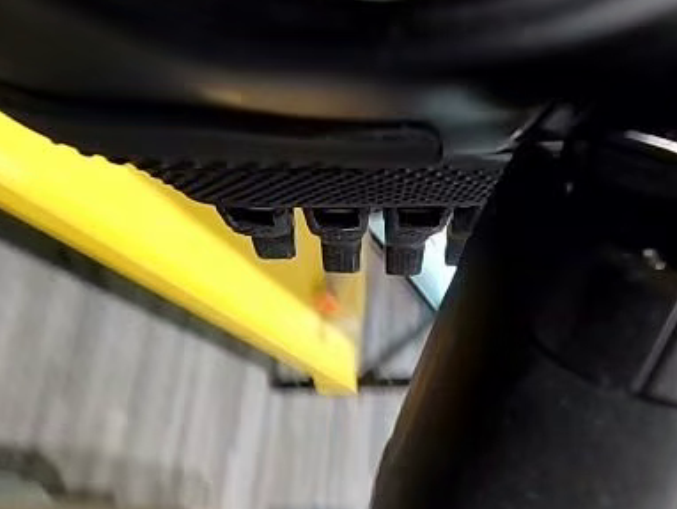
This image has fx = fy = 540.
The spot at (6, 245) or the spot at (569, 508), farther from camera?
The spot at (6, 245).
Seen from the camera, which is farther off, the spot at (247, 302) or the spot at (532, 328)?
The spot at (247, 302).
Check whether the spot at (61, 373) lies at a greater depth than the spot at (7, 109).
Yep.
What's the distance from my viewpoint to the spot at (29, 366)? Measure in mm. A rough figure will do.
709 millimetres.
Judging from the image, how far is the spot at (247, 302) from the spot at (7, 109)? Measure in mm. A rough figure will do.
739 millimetres.
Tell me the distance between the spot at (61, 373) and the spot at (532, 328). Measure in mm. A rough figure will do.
810 millimetres.
